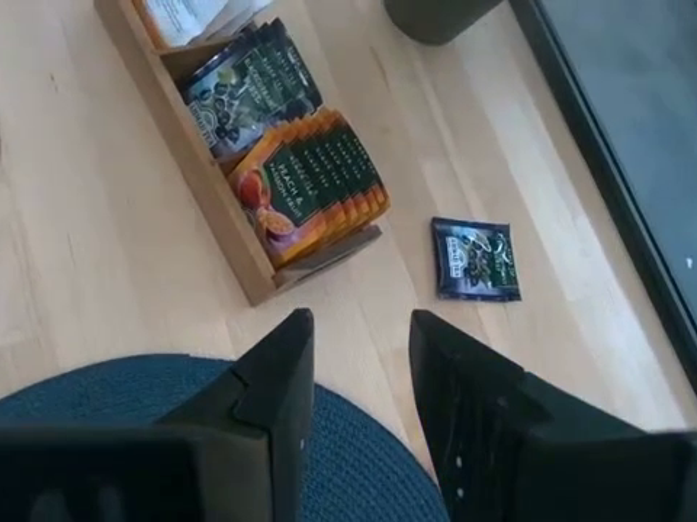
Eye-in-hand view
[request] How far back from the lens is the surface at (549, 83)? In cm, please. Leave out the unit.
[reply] 48.8
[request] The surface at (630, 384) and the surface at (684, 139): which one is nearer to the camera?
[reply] surface at (630, 384)
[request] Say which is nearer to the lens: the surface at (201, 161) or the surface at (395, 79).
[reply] surface at (201, 161)
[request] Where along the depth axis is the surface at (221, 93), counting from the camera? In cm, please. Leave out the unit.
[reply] 29.6
